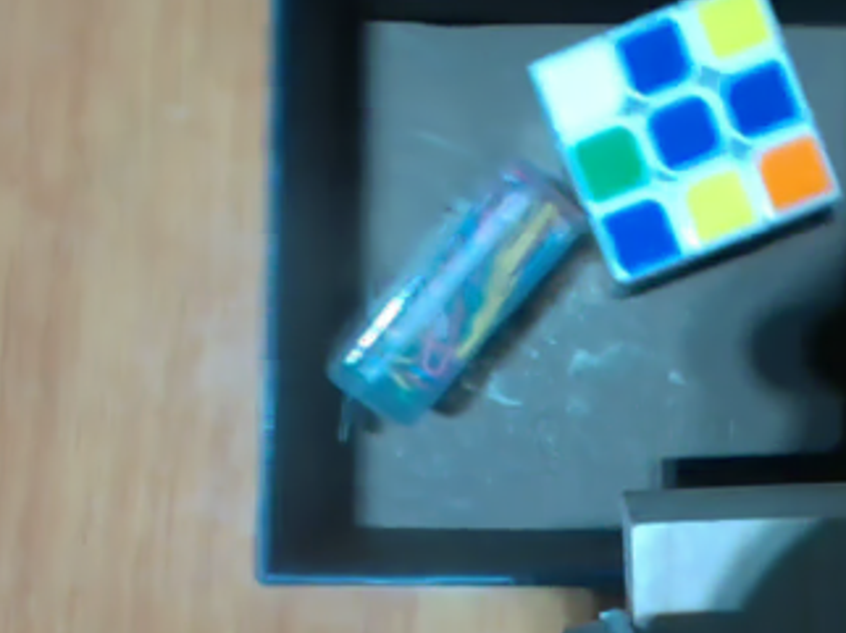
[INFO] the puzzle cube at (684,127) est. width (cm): 5.6
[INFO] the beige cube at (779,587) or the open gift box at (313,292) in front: beige cube
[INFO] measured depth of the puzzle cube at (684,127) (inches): 10.7
